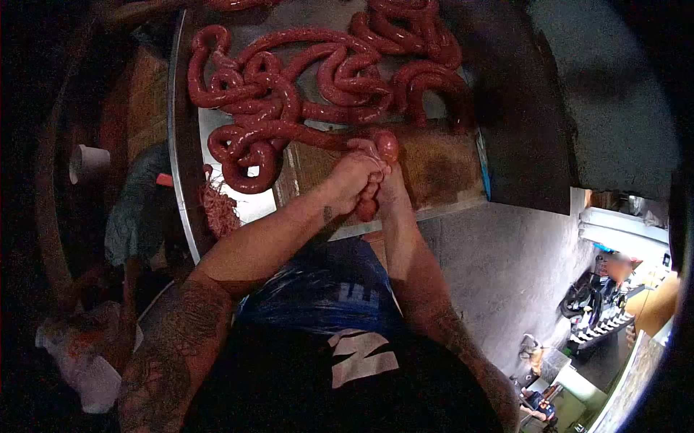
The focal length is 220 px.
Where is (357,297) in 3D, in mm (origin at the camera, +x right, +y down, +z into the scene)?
(15, 114, 320)

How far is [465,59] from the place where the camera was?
1.553 feet

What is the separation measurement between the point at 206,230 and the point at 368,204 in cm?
39.1

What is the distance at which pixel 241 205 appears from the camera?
0.49 m

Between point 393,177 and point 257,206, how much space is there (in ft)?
1.05

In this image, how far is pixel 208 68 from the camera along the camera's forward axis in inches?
15.70

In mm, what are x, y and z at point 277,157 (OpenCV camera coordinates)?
(-159, -145, 473)

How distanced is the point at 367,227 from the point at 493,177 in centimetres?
44.1

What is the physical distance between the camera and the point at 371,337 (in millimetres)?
222

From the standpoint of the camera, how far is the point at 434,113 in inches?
20.00

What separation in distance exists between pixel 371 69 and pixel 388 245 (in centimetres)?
43.4

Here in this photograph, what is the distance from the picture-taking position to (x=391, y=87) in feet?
1.57

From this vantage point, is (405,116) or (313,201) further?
(405,116)

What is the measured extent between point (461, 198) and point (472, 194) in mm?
41

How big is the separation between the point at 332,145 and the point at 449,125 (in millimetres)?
331

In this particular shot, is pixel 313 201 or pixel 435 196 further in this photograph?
pixel 435 196

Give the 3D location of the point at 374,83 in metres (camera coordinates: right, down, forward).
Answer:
(0.066, -0.343, 0.472)

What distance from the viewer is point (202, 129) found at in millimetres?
435

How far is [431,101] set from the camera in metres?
0.50

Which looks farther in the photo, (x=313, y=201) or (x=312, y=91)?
(x=312, y=91)

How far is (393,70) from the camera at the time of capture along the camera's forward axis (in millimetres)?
470
